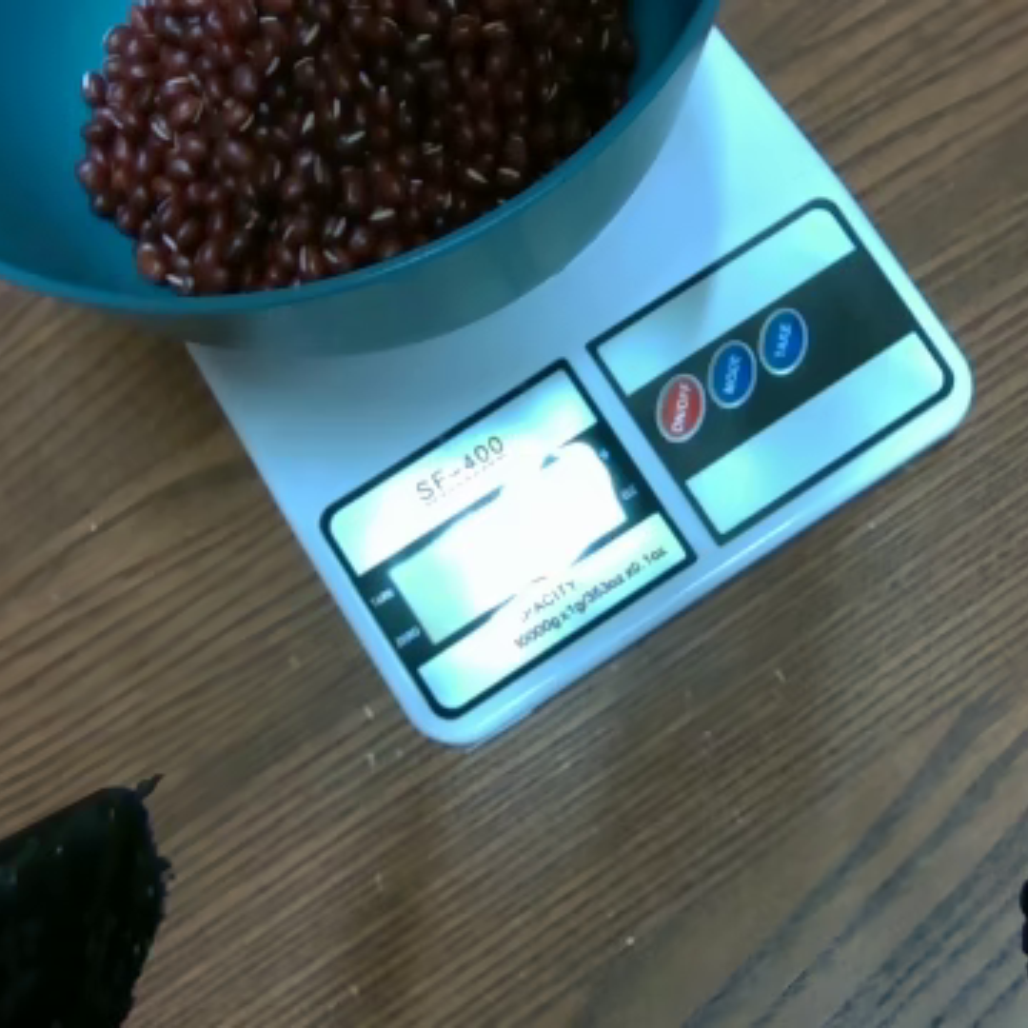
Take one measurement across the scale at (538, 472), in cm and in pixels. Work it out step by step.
True size: about 15.1 cm
Edges: (311, 562), (861, 213)
Size in pixels = sqrt((861 - 311)^2 + (562 - 213)^2) = 651 px
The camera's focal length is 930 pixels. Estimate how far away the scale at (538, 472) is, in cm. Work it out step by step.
Depth = focal length * true size / size in pixels = 930 * 15.1 / 651 = 21.6 cm
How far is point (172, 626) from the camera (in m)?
0.23
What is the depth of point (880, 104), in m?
0.25
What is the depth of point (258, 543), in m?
0.23
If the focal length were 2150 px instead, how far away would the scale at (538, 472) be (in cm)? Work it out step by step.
Depth = focal length * true size / size in pixels = 2150 * 15.1 / 651 = 49.9 cm
